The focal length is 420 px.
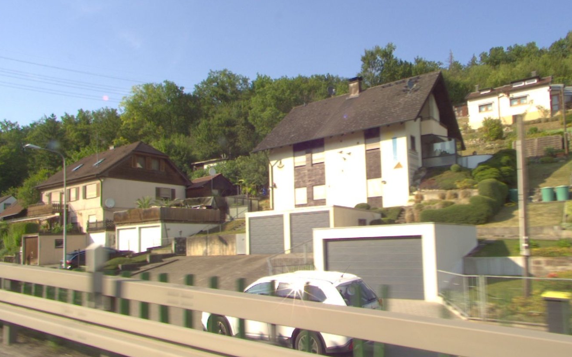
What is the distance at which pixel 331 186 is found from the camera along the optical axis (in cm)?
3192

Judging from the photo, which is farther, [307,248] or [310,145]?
[310,145]

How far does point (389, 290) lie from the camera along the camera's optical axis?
593 inches

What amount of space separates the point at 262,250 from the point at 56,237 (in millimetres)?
20729

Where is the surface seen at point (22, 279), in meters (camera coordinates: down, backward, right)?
(1.12, -5.01, -2.99)

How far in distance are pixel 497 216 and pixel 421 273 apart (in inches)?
464

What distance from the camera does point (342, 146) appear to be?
31693mm

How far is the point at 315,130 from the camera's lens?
33598mm

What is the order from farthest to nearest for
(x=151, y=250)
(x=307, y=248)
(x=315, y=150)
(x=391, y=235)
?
(x=315, y=150) → (x=151, y=250) → (x=307, y=248) → (x=391, y=235)

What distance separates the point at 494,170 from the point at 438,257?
15.9 metres

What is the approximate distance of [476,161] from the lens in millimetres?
31343

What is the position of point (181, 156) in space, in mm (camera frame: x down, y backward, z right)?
(-3109, -66448, -15866)

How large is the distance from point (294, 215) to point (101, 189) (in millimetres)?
23803

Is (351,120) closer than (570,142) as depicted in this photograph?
Yes

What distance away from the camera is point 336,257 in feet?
54.6

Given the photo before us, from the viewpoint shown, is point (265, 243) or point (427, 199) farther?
point (427, 199)

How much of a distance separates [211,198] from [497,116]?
37.0 meters

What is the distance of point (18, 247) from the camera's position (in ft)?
127

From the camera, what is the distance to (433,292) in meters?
13.9

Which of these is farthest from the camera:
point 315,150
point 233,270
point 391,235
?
point 315,150

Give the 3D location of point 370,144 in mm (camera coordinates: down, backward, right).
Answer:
(-2341, -30252, 6079)

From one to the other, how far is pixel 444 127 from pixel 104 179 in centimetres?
2976

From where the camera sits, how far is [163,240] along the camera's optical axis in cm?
3187
